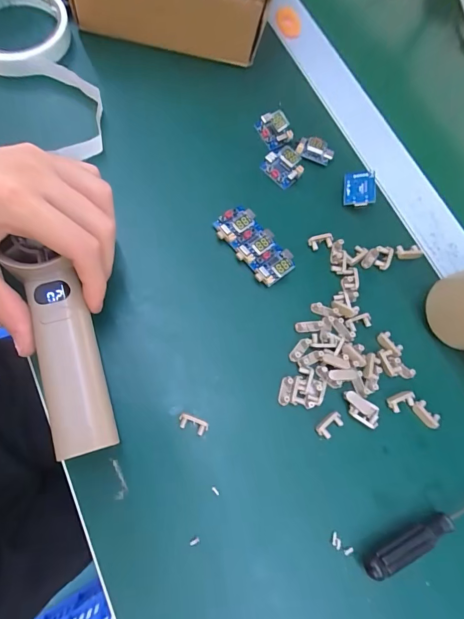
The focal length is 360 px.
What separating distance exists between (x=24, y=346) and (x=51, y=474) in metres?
0.19

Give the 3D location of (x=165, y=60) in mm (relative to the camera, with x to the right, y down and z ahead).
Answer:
(-59, -214, 310)

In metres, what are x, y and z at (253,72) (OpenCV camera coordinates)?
(0.016, -0.212, 0.334)

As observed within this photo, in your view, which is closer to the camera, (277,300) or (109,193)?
(109,193)

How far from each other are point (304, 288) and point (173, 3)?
0.805 ft

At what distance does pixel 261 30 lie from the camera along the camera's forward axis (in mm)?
315

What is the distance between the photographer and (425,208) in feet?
1.04

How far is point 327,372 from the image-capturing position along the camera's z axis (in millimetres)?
249

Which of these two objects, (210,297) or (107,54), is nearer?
(210,297)

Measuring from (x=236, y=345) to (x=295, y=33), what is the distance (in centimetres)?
30.1

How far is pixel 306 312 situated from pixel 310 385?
0.05 meters

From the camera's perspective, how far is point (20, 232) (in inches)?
6.76

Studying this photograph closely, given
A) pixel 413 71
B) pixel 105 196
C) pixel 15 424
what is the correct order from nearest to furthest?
1. pixel 105 196
2. pixel 15 424
3. pixel 413 71

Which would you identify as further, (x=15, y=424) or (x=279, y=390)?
(x=15, y=424)

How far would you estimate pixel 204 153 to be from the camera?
0.966 ft

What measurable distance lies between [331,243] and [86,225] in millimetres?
182

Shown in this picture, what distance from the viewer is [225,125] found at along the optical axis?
0.991ft

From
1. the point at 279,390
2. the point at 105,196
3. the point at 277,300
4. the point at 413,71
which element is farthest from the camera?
the point at 413,71

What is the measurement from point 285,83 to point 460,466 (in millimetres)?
332

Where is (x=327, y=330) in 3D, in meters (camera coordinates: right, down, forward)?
(0.066, 0.016, 0.263)

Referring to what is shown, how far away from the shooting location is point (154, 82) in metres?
0.30

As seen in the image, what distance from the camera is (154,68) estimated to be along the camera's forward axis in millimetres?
302

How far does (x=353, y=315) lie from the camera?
0.26 meters
